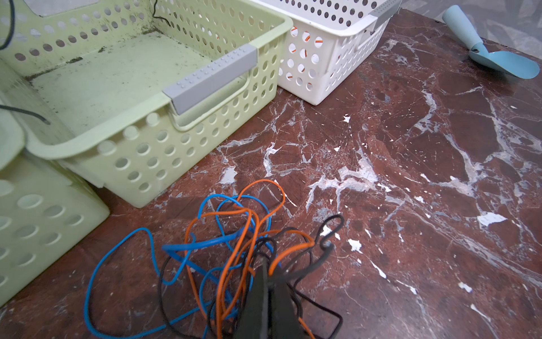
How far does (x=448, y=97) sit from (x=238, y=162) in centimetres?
30.8

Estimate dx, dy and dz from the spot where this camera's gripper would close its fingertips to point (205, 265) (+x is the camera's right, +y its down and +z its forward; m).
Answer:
(-0.049, 0.018, 0.047)

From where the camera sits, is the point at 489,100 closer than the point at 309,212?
No

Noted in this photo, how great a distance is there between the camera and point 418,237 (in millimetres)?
161

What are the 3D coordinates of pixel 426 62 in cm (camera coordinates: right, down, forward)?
(26.2, -16.7, 31.8)

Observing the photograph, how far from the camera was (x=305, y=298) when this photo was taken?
133 millimetres

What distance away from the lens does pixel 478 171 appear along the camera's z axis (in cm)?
20.0

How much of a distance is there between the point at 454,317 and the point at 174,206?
224 mm

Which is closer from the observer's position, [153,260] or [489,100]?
[153,260]

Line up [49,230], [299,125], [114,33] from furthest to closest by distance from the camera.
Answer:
[114,33], [299,125], [49,230]

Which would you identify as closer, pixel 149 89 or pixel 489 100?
pixel 149 89

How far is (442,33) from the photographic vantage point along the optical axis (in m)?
0.38

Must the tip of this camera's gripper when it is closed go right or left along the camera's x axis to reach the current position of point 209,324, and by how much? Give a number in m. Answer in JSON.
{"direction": "left", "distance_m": 0.039}

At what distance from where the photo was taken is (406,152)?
21.0 centimetres

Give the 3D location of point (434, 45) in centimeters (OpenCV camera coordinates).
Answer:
(30.6, -21.5, 35.4)

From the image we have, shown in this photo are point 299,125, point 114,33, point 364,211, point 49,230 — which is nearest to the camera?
point 49,230

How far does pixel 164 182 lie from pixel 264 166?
0.09m

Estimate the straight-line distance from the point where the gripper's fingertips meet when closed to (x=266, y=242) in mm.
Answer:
55

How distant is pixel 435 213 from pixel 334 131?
0.12 metres

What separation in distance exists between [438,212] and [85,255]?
0.29m

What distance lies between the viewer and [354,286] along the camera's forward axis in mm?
139

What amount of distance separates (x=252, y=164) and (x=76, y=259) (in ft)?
0.50

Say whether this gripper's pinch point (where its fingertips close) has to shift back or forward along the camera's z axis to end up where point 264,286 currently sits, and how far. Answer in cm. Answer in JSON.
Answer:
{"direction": "back", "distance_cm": 1.7}

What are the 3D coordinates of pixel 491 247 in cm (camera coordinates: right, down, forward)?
(18.5, 6.2, 15.8)

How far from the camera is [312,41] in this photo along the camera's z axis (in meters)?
0.19

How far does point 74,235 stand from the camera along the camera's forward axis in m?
0.14

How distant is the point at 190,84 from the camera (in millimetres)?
121
